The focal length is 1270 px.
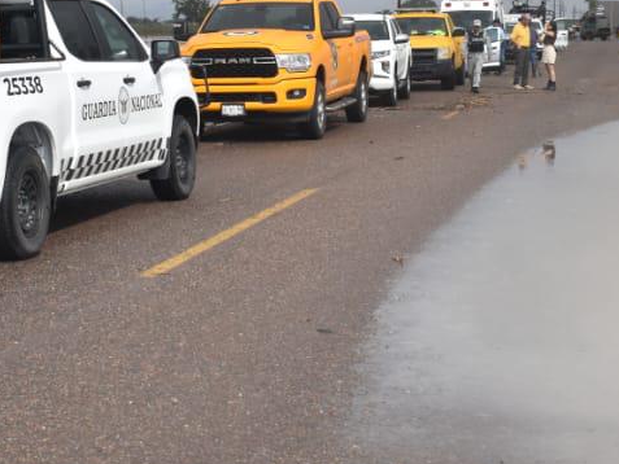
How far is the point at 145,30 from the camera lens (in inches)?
2705

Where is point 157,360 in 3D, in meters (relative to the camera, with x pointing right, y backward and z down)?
(-0.76, -6.34, 0.64)

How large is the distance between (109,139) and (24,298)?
281 cm

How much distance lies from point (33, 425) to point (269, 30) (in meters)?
13.8

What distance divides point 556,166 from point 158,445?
10612 mm

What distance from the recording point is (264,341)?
672 centimetres

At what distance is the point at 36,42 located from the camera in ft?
32.8

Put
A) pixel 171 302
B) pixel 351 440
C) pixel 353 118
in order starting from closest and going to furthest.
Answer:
1. pixel 351 440
2. pixel 171 302
3. pixel 353 118

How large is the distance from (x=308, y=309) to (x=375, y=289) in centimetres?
72

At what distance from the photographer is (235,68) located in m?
17.8

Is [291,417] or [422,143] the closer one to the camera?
[291,417]

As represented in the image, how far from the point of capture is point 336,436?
5226mm

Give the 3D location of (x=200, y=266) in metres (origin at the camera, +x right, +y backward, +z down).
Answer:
(-0.75, -8.74, 0.23)

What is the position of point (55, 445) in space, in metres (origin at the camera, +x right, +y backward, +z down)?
(-1.01, -5.08, 0.85)

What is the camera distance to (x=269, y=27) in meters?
18.9

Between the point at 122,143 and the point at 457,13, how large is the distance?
113 ft

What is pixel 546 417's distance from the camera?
5.50 meters

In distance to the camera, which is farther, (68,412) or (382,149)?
(382,149)

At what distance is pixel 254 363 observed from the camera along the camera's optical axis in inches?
248

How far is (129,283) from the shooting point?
8.20 metres

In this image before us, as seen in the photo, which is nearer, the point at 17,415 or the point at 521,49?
the point at 17,415

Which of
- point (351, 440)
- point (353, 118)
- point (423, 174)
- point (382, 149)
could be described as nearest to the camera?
point (351, 440)

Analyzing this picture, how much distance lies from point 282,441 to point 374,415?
1.77ft
